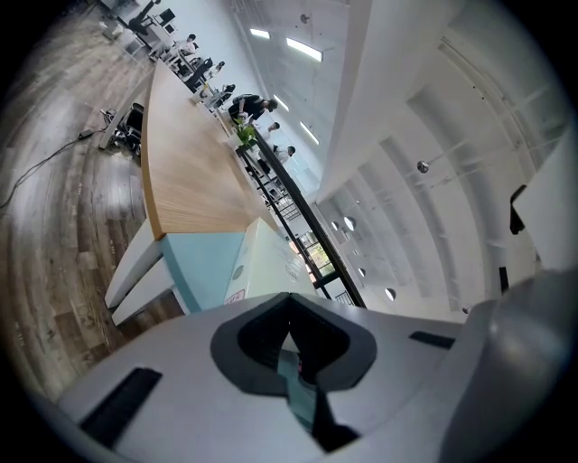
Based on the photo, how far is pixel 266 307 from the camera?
0.268 ft

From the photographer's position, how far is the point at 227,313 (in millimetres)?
71

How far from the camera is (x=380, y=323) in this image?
5.6 centimetres

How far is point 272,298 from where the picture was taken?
0.309 ft

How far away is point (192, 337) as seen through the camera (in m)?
0.04

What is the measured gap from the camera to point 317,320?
71mm

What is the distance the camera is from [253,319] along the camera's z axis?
0.218 feet

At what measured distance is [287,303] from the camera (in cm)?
9.7
